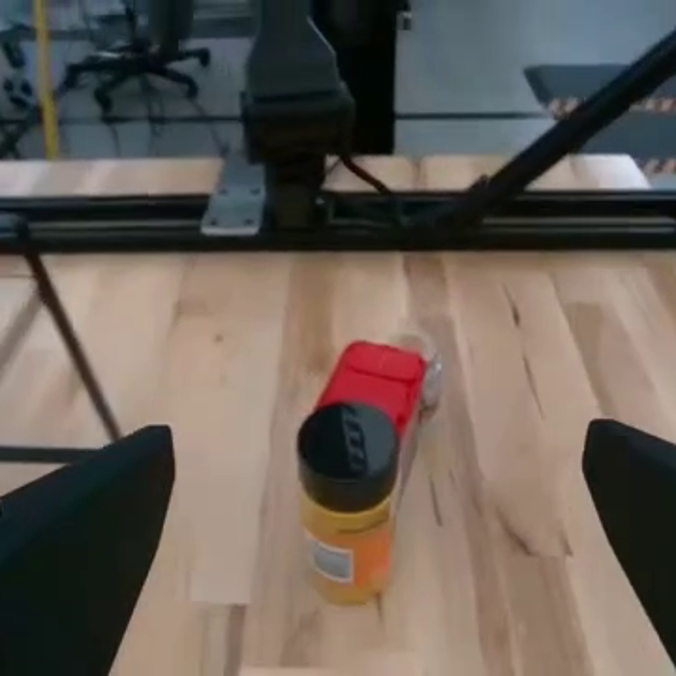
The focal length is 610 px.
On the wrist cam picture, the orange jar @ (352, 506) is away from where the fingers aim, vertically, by 9.6 centimetres down.
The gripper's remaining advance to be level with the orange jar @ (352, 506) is 12.1 centimetres.
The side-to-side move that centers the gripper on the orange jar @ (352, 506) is 0.3 centimetres left.
